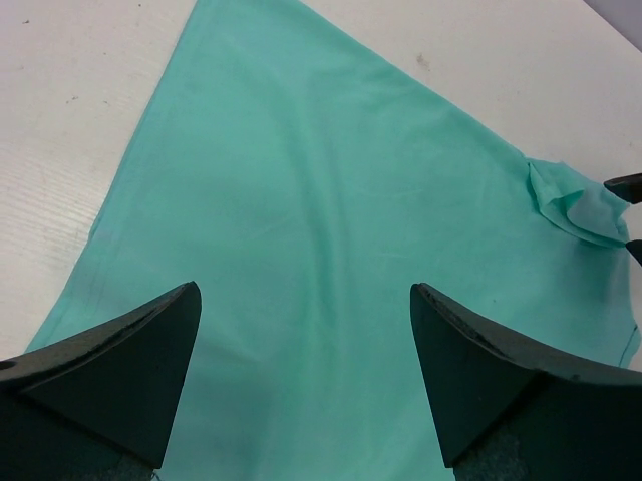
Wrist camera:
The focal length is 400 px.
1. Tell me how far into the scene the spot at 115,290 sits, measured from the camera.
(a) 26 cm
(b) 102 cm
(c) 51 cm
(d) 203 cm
a
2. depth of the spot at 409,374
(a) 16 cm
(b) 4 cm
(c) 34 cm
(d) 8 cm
c
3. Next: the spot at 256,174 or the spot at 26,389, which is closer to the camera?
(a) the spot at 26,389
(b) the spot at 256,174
a
